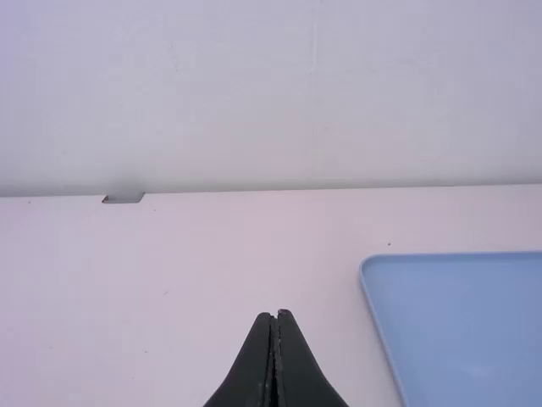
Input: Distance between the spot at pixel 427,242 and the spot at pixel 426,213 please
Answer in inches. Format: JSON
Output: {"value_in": 3.2}
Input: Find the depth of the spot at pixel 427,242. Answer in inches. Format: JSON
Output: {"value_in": 17.7}
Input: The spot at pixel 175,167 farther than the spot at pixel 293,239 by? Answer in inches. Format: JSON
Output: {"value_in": 4.9}
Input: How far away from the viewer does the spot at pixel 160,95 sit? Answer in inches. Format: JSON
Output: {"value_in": 20.5}
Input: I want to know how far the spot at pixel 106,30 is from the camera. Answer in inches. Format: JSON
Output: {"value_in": 18.6}
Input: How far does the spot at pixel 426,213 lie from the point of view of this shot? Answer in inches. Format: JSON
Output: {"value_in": 20.2}
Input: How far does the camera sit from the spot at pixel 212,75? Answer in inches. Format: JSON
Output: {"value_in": 20.0}
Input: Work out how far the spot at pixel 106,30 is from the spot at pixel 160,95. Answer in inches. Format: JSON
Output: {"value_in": 4.4}
